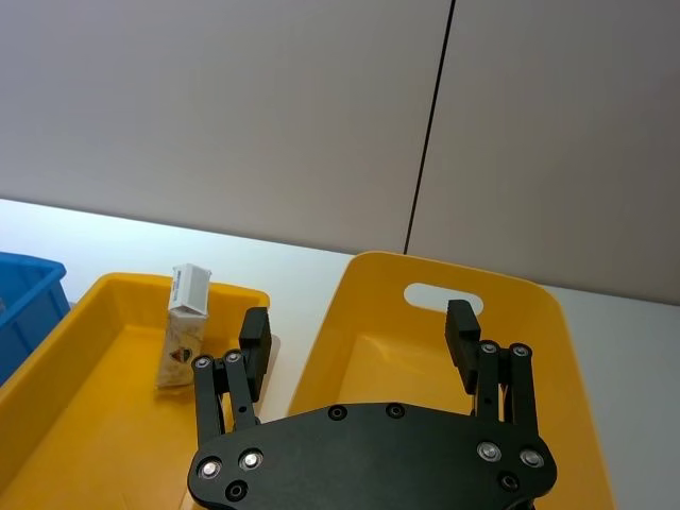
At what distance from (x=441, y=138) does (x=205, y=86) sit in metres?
0.286

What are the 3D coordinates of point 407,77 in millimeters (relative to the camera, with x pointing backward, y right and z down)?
(-452, 72, -193)

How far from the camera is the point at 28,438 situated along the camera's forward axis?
34.1cm

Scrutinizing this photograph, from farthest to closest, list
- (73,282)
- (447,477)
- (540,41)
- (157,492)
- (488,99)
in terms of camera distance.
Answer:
1. (73,282)
2. (488,99)
3. (540,41)
4. (157,492)
5. (447,477)

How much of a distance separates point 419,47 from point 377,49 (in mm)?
43

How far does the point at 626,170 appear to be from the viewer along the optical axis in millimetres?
467

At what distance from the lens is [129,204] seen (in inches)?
24.65

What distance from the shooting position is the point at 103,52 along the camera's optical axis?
0.488 m

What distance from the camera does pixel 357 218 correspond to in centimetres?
57.9

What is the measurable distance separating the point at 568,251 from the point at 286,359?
15.44 inches

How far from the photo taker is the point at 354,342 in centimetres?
46.9

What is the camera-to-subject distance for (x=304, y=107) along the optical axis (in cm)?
49.3

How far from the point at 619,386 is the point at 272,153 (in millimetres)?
495

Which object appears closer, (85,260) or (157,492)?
(157,492)

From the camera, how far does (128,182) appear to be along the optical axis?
1.970 feet

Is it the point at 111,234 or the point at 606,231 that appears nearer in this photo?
the point at 606,231

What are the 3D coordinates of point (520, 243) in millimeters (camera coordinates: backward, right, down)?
(-558, 239, -14)

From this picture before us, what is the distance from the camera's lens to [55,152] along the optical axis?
58.8cm

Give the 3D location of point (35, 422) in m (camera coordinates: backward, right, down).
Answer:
(-0.347, -0.257, 0.141)

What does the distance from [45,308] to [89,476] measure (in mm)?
180

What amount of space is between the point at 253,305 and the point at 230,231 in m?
0.232

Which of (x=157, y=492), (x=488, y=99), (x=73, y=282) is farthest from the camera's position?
(x=73, y=282)

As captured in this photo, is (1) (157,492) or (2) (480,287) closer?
(1) (157,492)
